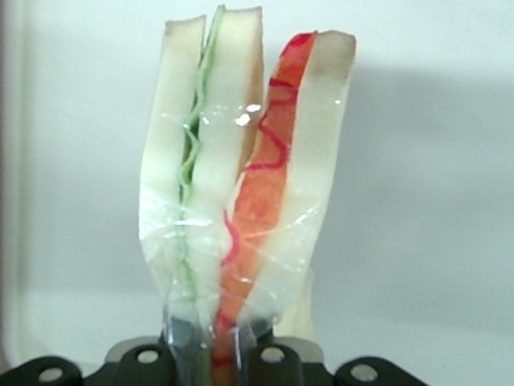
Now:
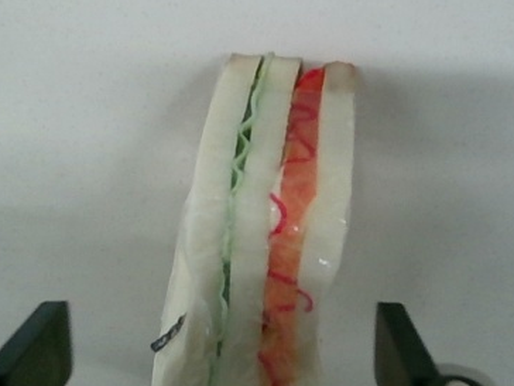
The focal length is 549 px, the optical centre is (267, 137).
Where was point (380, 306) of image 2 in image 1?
on the gripper
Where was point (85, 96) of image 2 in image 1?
hidden
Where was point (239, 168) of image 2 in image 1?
moved
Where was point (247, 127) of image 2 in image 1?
moved
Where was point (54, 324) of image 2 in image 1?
on the gripper
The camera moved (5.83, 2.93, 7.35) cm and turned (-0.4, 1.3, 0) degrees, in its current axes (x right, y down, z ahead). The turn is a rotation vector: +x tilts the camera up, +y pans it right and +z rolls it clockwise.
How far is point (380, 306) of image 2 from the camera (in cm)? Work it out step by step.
Same point in image 1: it moves with the camera, so can't triangulate
Depth by eye ~ 14.4 cm
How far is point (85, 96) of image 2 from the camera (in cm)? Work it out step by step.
Same point in image 1: hidden, so can't triangulate
Depth by eye ~ 20.9 cm
